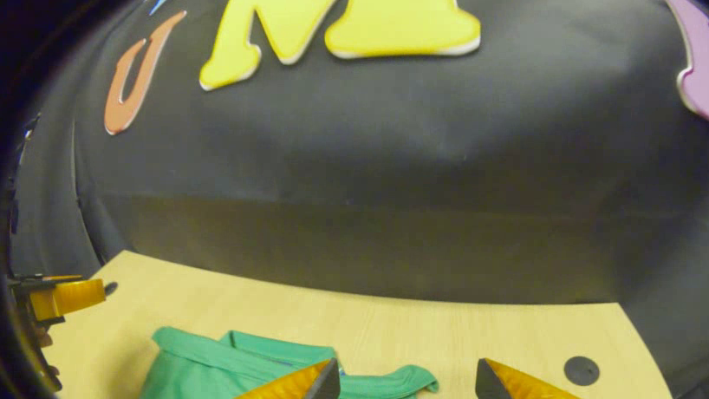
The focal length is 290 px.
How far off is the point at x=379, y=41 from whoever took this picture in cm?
22.7

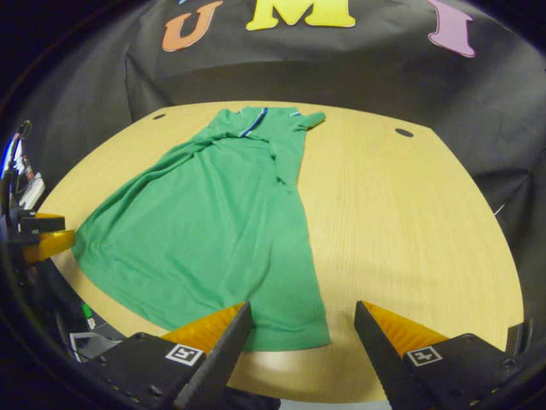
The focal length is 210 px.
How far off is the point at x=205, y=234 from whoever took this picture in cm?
23.4

